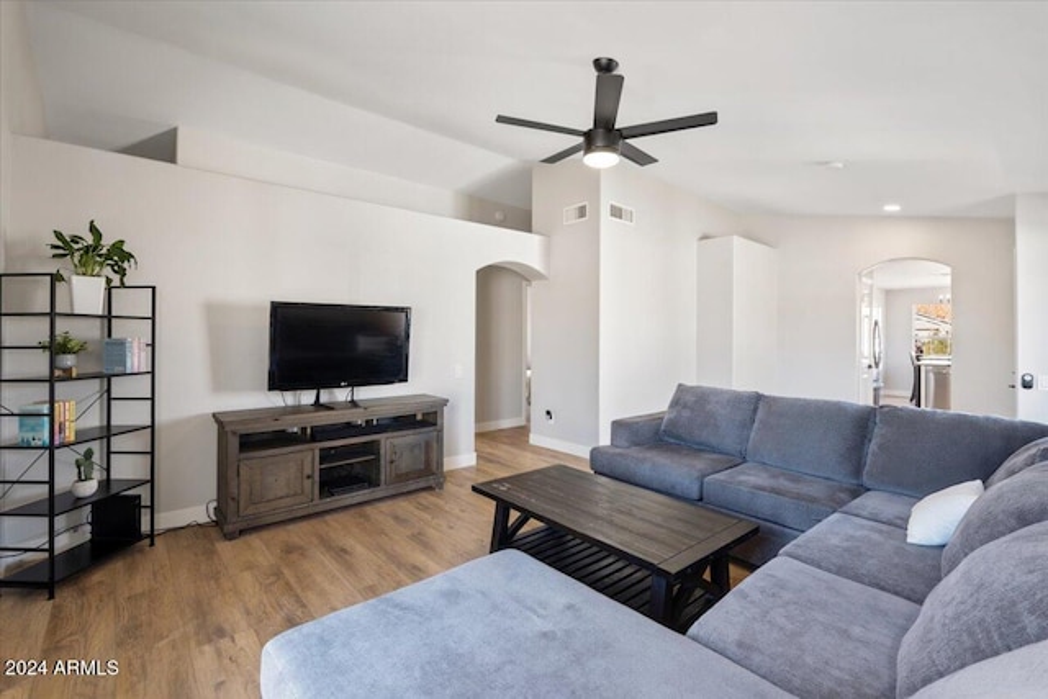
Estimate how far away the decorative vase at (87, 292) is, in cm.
274.0
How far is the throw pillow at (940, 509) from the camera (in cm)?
199.1
